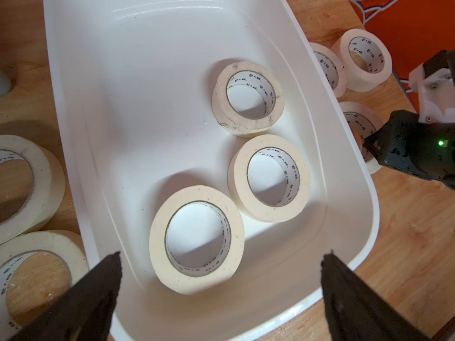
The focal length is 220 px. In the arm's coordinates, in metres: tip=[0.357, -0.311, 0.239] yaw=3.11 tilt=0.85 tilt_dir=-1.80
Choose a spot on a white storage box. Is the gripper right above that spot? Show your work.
White storage box: pixel (151, 20)
Where the gripper would land: (182, 240)
Error right in the picture ≈ -0.073 m
Error up in the picture ≈ 0.334 m
Picture right, in the arm's axes = (cos(yaw), sin(yaw)) = (cos(3.11), sin(3.11)) = (-1.000, 0.032)
Picture up, in the arm's axes = (-sin(yaw), cos(yaw)) = (-0.032, -1.000)
Move = error right * picture right + error up * picture up = -0.073 * (-1.000, 0.032) + 0.334 * (-0.032, -1.000) = (0.062, -0.336) m
Goal = tip + move = (0.357, -0.311) + (0.062, -0.336) = (0.419, -0.647) m
Distance to move = sqrt(0.062^2 + (-0.336)^2) = 0.342 m
Lined up (within 0.02 m)? 0.342 >= 0.02, so no
